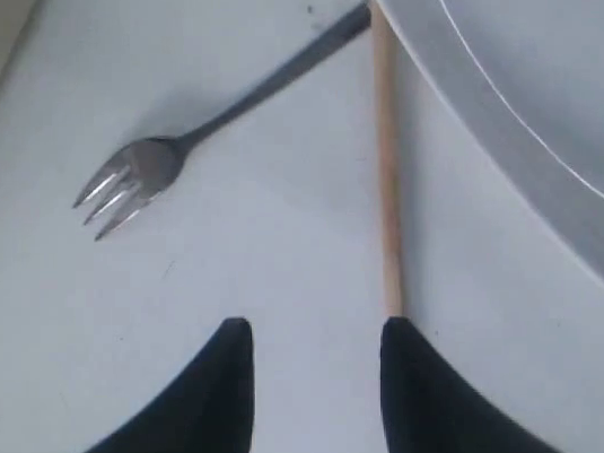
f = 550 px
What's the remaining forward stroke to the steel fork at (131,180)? Estimated 11.1 cm.
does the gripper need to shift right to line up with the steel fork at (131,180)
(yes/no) no
